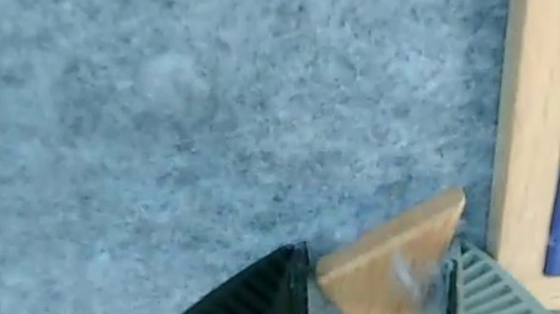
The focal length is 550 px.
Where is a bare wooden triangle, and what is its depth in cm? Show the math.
Location: (385, 280)
Edge pixels: (338, 248), (430, 282)
Size in the image = sqrt((430 - 338)^2 + (282 - 248)^2) = 98 px
True size: about 2.1 cm
Depth = focal length * true size / size in the image = 550 * 2.1 / 98 = 11.8 cm
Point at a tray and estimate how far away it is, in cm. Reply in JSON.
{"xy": [545, 52], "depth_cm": 9.2}
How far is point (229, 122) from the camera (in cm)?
10.5
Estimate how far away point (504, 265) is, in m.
0.11
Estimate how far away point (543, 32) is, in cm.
9.0
